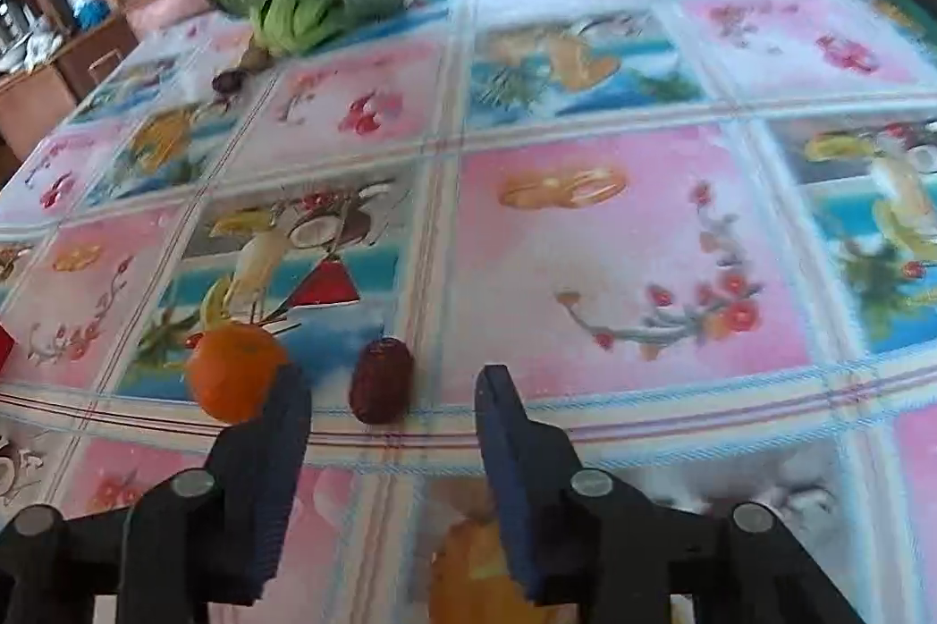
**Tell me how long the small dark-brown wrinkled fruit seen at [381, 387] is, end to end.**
around 2.8 centimetres

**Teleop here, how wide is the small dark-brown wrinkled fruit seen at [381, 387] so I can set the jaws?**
around 1.9 centimetres

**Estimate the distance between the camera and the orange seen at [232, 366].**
around 17.0 centimetres

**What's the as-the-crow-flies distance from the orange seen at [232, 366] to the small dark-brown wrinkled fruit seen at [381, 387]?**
around 4.9 centimetres

